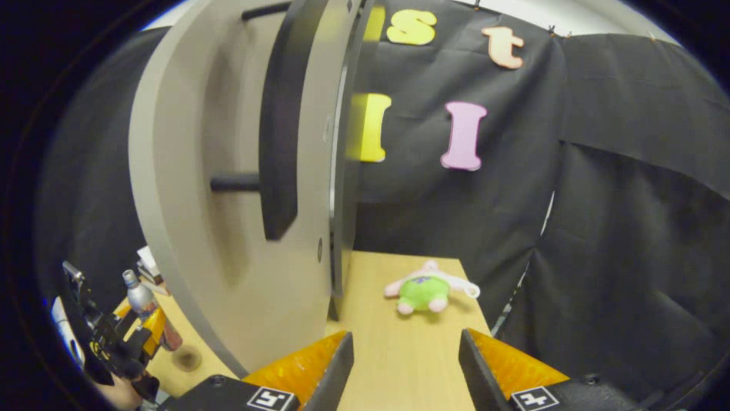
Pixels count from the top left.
Query: What is the distance between the camera and the spot at x=598, y=226, in cm? Just the number.
Result: 55.7
Query: How much more depth does the spot at x=343, y=202 have than the spot at x=500, y=381, in cm? Just the number.
Result: 36.1
Query: Depth to the spot at x=559, y=222, please. Measure in cm. Just the number.
Result: 74.4
Query: Estimate, in the real 3D scene, the distance from the spot at x=456, y=260 to the spot at x=500, y=381. Measure in cm. Just the number.
Result: 82.1
